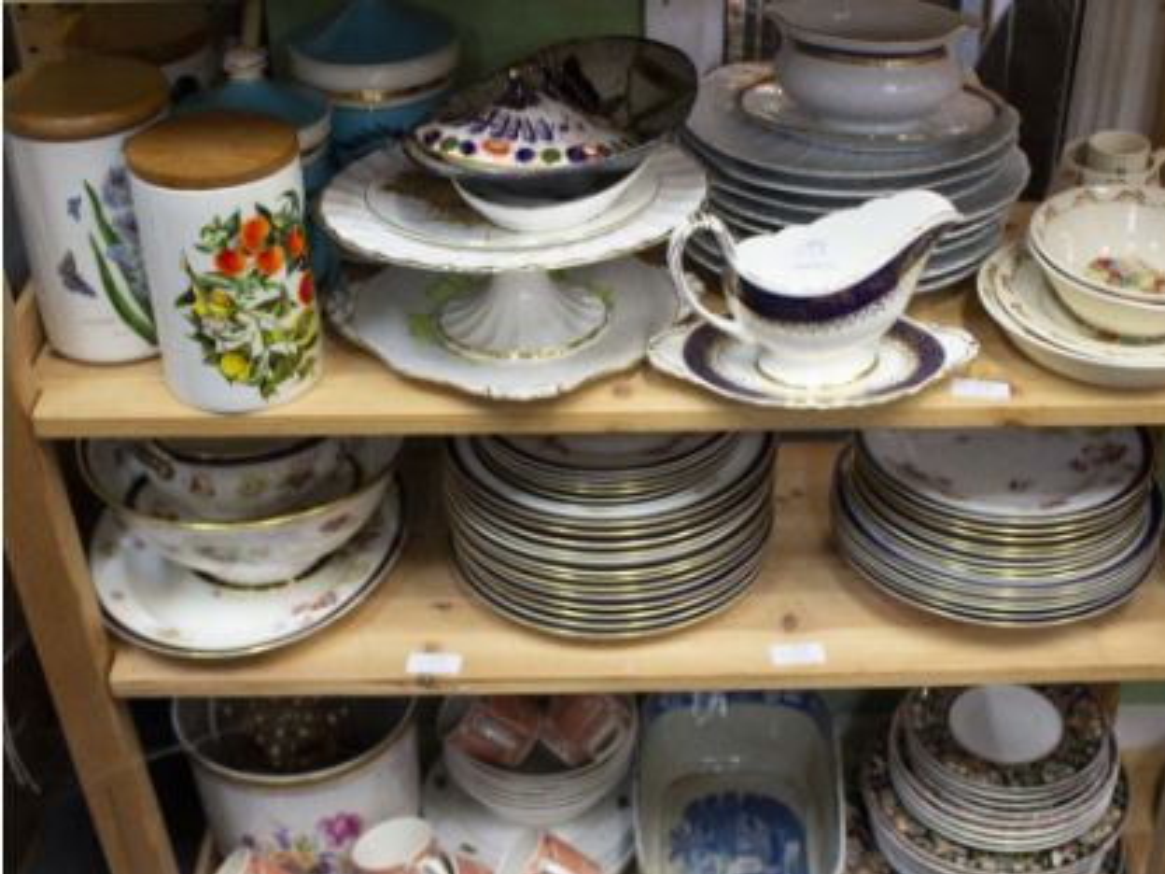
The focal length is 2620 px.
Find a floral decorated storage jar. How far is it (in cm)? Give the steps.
Position in the image: (228, 259)
Endpoints: (203, 113), (253, 410)
Span in the image = sqrt((253 - 203)^2 + (410 - 113)^2) = 301 px
Real span ≈ 19.1 cm
Distance = focal length * real span / span in the image = 2620 * 19.1 / 301 = 166.3 cm
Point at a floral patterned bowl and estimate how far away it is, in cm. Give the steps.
Position in the image: (245, 539)
Endpoints: (96, 494), (368, 516)
Span in the image = sqrt((368 - 96)^2 + (516 - 494)^2) = 273 px
Real span ≈ 19.3 cm
Distance = focal length * real span / span in the image = 2620 * 19.3 / 273 = 185.2 cm
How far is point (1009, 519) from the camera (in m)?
1.850
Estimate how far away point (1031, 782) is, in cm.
210.1
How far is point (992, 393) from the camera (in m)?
1.730
